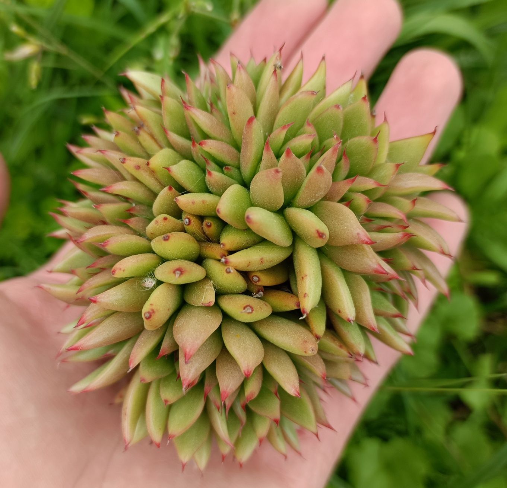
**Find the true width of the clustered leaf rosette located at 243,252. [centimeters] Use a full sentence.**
A grasp on the clustered leaf rosette located at 243,252 requires a jaw opening of about 9.0 centimeters.

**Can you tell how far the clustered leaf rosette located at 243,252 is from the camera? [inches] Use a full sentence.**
The camera sees the clustered leaf rosette located at 243,252 at a depth of 5.2 inches.

